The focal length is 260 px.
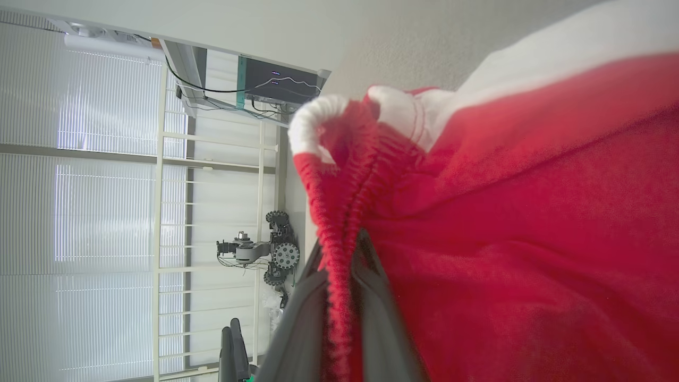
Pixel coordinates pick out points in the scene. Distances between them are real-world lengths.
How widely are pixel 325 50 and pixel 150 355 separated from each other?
298.6cm

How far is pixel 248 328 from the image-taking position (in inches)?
99.09

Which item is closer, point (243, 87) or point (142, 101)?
point (243, 87)

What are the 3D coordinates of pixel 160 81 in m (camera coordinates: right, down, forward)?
(-1.550, -0.950, 2.285)

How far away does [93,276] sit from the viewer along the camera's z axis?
211.7cm

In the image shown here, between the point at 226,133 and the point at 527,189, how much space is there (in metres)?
2.67

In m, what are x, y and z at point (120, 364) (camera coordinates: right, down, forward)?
(-2.011, 1.589, 2.180)

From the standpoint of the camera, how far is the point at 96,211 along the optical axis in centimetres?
213.0

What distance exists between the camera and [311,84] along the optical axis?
155.9cm

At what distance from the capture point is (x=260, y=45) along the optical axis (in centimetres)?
85.4

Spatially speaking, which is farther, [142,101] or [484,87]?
[142,101]

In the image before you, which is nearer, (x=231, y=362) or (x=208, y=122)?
(x=231, y=362)

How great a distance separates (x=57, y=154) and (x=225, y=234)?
145.4 cm

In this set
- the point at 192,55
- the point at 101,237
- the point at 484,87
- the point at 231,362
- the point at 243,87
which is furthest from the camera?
the point at 101,237

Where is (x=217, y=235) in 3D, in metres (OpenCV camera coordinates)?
(-1.169, 0.428, 2.460)

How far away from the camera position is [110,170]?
2164mm

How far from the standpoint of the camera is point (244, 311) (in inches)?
99.85

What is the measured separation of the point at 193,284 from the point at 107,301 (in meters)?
0.70

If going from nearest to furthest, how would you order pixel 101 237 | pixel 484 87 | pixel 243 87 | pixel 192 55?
pixel 484 87, pixel 192 55, pixel 243 87, pixel 101 237

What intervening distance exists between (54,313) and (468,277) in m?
3.28

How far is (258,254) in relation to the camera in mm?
2061

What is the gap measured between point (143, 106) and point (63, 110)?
58.2 centimetres

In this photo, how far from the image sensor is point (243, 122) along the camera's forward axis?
249.2 cm
